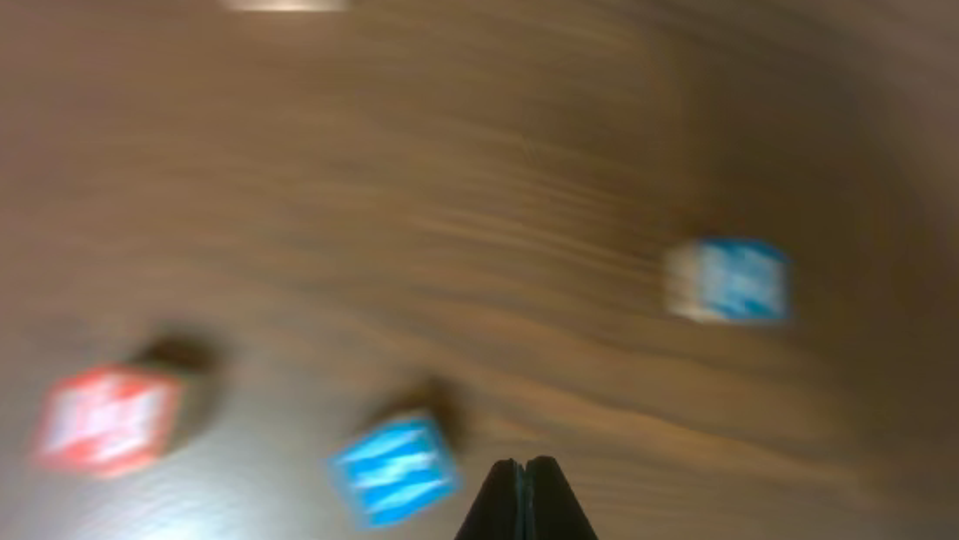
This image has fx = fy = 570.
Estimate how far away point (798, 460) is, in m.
0.257
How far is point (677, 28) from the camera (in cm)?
26.3
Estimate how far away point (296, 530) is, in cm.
22.4
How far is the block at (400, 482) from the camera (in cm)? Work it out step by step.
Real size ≈ 3.4 cm
Edge pixels: (372, 431), (417, 512)
Size in the image = √((417 − 372)² + (512 − 431)²) = 93 px
Distance from the camera = focal length × real size ÷ size in the image = 570 × 3.4 ÷ 93 = 20.8 cm
